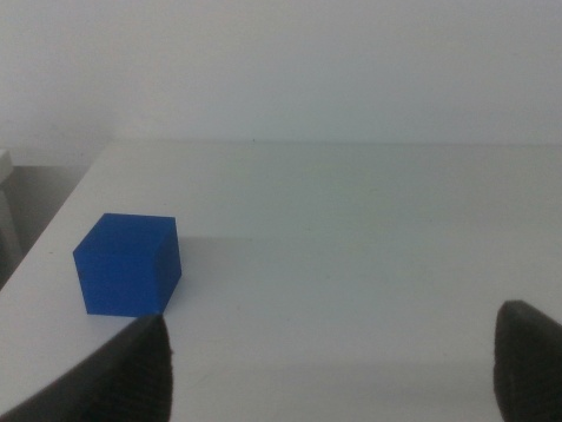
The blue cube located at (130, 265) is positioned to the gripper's left.
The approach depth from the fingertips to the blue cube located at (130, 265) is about 21 cm.
